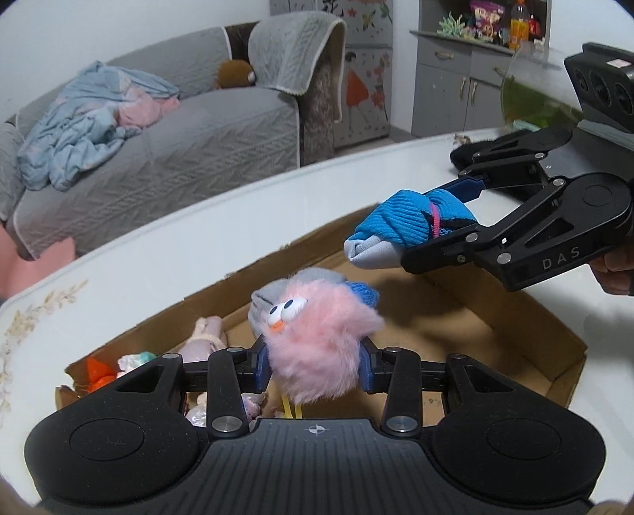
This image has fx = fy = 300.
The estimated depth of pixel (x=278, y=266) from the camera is 23.1 cm.
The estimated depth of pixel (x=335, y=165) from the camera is 42.7 cm.
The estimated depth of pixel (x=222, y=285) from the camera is 21.0 cm.
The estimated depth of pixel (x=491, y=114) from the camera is 102.3 cm.
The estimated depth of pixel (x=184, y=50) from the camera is 105.5 cm.
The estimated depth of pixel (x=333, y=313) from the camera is 12.7 cm.
